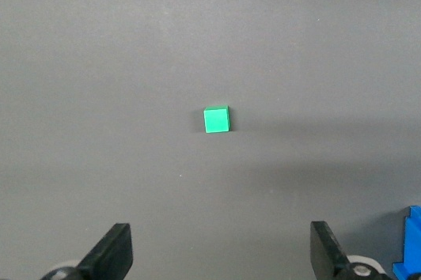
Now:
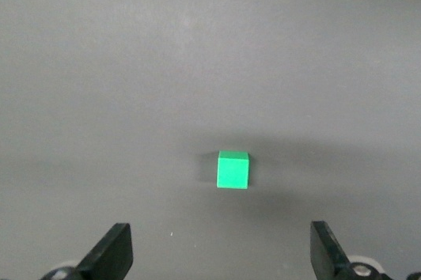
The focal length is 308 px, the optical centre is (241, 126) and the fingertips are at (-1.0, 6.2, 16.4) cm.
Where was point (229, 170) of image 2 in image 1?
[213, 118]
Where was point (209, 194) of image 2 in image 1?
[201, 141]
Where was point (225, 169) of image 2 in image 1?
[210, 118]
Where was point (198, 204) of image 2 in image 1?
[195, 150]
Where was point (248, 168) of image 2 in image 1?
[227, 114]
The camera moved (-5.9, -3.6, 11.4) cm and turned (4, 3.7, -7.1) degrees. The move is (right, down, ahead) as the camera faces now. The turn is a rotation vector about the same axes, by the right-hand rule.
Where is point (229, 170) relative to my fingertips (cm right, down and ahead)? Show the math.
Match in image 1: (213, 118)
Lens distortion: small
Without the rotation = (213, 118) rotated by (-4, -3.7, 7.1) degrees = (193, 135)
Parallax in x = 193 - 229 = -36 px
Pixels from centre = 193 - 241 = -48 px
Depth = (focal length * move right - pixels from centre * move ahead) / parallax = (308 * (-5.9) - (-48) * 11.4) / (-36) = (-1817.2 - (-547.2)) / (-36) = -1270 / (-36) = 35.3 cm
Right of the camera = (x - centre x) * depth / focal length = (229 - 241) * 35.3 / 308 = -1.4 cm
Down from the camera = (y - centre y) * depth / focal length = (170 - 126) * 35.3 / 308 = 5.0 cm
From the fingertips = (right, down, depth) - fingertips = (-1.4, 5.0, 35.3) - (-1.0, 6.2, 16.4) = (-0.4, -1.2, 18.9) cm
Between the fingers? no
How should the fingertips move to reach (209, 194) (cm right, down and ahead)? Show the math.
Match in image 1: (201, 141)
Lens distortion: small
Without the rotation = (201, 141) rotated by (-4, -3.7, 7.1) degrees = (177, 156)
Parallax in y = 156 - 194 = -38 px
Pixels from centre = 156 - 126 = 30 px
Depth = (focal length * move down - pixels from centre * move ahead) / parallax = (308 * (-3.6) - 30 * 11.4) / (-38) = (-1108.8 - 342) / (-38) = -1450.8 / (-38) = 38.2 cm
Right of the camera = (x - centre x) * depth / focal length = (209 - 241) * 38.2 / 308 = -4.0 cm
Down from the camera = (y - centre y) * depth / focal length = (194 - 126) * 38.2 / 308 = 8.4 cm
From the fingertips = (right, down, depth) - fingertips = (-4.0, 8.4, 38.2) - (-1.0, 6.2, 16.4) = (-3.0, 2.2, 21.8) cm
Between the fingers? no
